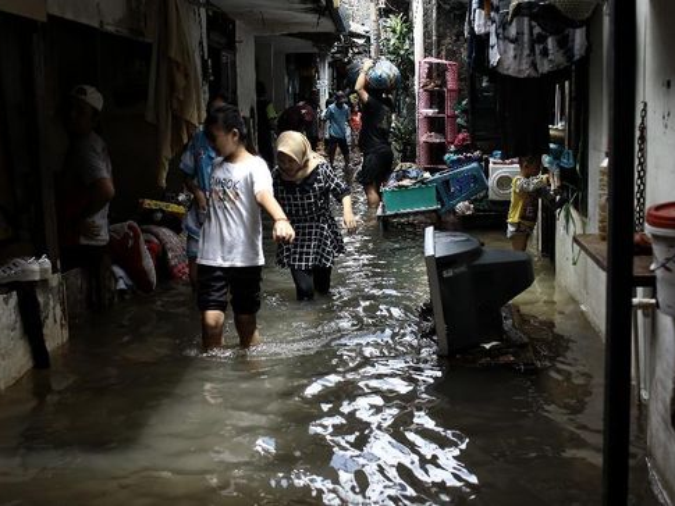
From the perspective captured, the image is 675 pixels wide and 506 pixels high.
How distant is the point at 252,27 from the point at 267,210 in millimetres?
10054

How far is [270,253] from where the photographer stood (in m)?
11.5

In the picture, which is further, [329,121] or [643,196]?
[329,121]

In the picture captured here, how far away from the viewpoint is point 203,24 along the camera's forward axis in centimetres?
1182

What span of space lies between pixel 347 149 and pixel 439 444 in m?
17.1

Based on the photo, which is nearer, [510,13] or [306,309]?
[510,13]

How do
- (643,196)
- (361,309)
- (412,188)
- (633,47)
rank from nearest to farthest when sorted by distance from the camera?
(633,47)
(643,196)
(361,309)
(412,188)

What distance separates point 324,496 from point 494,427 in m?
1.32

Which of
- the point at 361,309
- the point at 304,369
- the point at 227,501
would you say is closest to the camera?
the point at 227,501

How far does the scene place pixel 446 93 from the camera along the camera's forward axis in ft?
55.0

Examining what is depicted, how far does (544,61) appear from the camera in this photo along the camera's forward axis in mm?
7511

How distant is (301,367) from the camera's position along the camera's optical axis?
20.8ft

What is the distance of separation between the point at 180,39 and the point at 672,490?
5885 millimetres

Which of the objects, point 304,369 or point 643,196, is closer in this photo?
point 643,196

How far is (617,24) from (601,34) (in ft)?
15.6

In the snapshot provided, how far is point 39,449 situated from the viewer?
4786 mm

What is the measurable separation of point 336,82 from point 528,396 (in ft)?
105

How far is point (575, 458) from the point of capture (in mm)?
4560

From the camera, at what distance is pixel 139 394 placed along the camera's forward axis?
5.77 m

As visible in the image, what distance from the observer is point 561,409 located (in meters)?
5.35

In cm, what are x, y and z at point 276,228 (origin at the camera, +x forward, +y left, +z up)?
(605, 41, 16)

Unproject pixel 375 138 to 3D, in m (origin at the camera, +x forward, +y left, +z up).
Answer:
(13.78, -0.58, 1.78)

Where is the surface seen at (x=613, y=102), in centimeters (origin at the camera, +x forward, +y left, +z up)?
(242, -76, 41)
